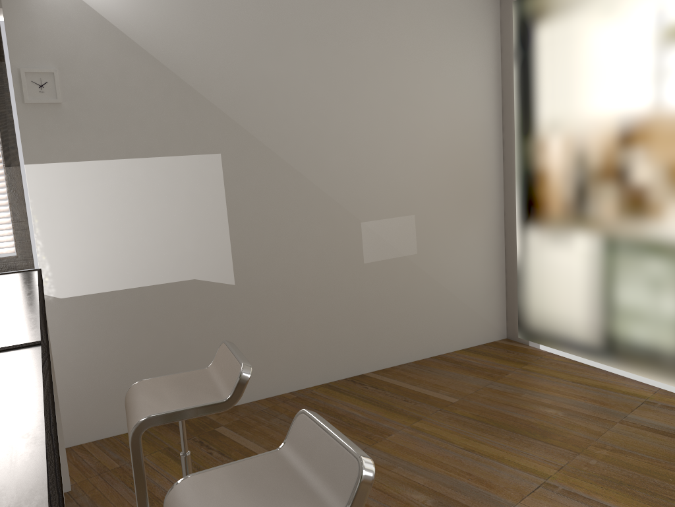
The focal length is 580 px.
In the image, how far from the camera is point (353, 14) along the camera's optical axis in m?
3.98

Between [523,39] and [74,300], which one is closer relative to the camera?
[74,300]

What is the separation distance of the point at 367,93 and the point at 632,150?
1763 mm

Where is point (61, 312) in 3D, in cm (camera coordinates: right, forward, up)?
(-157, 334, -34)

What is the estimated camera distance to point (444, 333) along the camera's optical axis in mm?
4630

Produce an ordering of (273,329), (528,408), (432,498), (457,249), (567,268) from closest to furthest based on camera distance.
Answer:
(432,498) < (528,408) < (273,329) < (567,268) < (457,249)

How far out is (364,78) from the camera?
13.4ft

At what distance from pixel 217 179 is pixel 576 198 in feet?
8.10

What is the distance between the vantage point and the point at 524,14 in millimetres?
4313

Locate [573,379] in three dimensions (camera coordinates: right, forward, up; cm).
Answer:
(160, 396, -85)

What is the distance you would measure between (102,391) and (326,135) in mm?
2156

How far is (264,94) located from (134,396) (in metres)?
2.22

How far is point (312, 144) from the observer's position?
12.9 feet

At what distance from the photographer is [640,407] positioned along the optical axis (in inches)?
137

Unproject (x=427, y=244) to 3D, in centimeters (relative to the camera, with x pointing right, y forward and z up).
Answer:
(69, 447, 7)

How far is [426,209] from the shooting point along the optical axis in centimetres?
443

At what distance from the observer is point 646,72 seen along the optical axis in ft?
11.6

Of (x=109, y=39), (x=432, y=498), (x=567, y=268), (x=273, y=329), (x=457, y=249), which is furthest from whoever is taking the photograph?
(x=457, y=249)

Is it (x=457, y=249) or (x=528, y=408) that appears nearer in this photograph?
(x=528, y=408)

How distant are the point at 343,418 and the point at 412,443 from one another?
54 cm

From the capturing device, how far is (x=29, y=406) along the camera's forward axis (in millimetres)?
1076

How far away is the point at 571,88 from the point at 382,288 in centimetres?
192

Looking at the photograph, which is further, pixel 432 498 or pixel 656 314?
pixel 656 314
